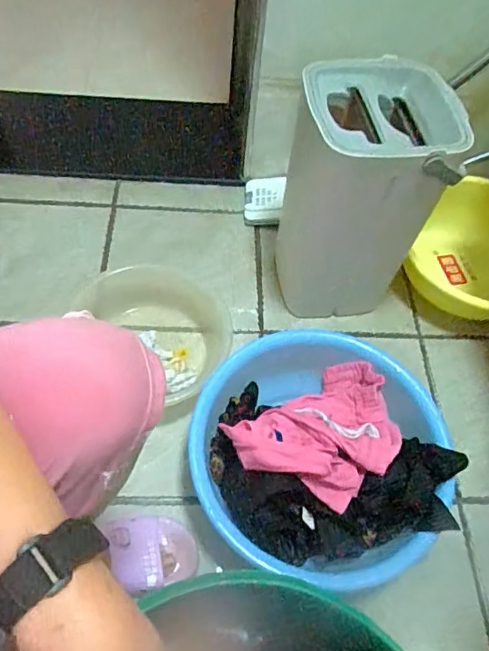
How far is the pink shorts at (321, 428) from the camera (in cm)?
74.4
